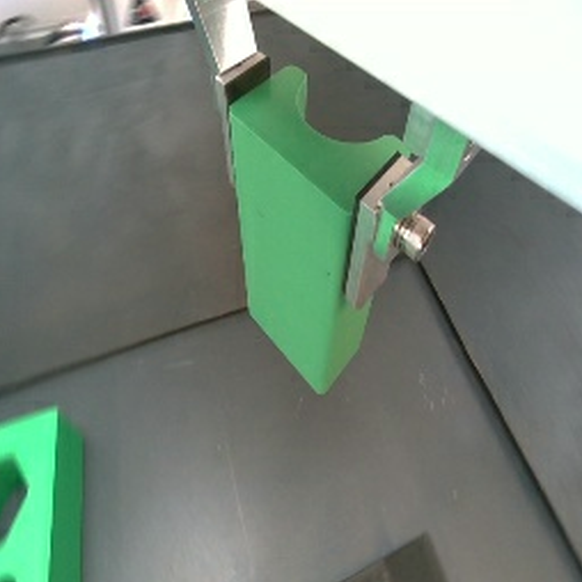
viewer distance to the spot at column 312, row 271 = 13.9 centimetres.
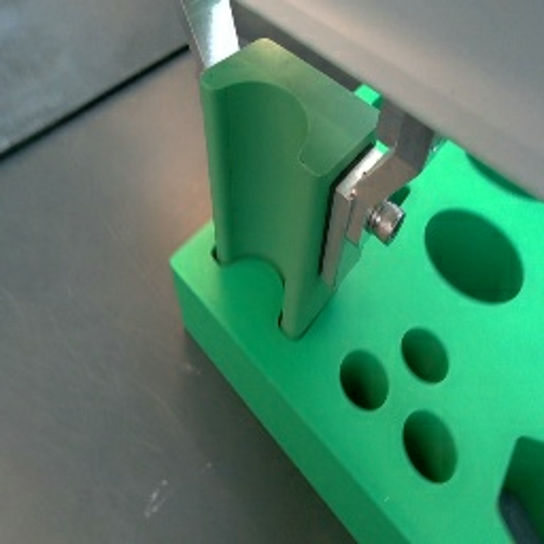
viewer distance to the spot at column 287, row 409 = 14.3 centimetres.
